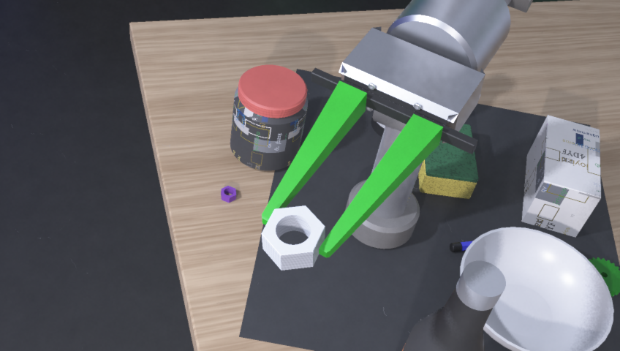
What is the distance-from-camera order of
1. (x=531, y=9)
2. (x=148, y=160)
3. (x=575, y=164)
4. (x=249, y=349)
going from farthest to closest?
(x=148, y=160) → (x=531, y=9) → (x=575, y=164) → (x=249, y=349)

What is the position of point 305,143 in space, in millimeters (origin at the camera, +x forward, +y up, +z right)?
(470, 20, -3)

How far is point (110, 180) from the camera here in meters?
2.001

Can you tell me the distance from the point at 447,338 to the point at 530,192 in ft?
1.231

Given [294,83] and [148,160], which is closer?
[294,83]

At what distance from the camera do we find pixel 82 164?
6.651 feet

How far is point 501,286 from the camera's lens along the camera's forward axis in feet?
1.660

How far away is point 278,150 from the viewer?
0.836m

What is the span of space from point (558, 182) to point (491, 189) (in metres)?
0.097

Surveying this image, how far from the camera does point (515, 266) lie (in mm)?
808

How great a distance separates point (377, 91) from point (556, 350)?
0.388 meters

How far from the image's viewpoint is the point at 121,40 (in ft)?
7.905

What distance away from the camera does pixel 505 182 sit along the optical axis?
0.910m

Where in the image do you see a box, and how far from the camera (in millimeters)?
[562,176], 826 millimeters

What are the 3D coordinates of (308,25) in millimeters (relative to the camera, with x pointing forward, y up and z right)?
(1072, 216, -3)

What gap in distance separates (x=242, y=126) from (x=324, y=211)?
0.432ft

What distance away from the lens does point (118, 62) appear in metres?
2.334

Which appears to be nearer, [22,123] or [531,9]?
[531,9]
